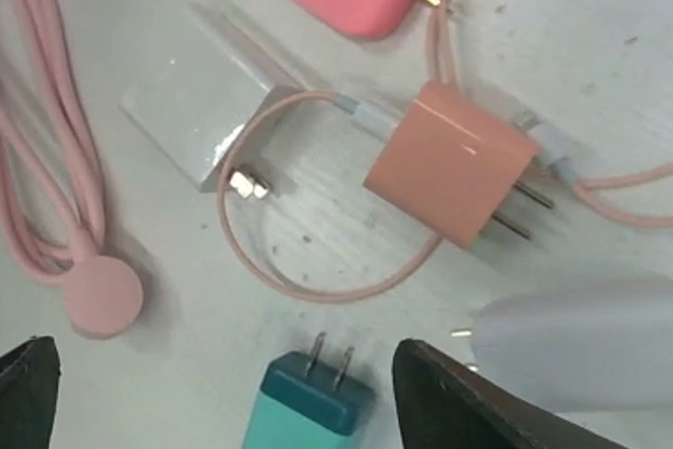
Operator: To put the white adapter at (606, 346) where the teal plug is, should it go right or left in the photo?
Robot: left
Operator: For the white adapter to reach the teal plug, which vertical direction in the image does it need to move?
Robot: down
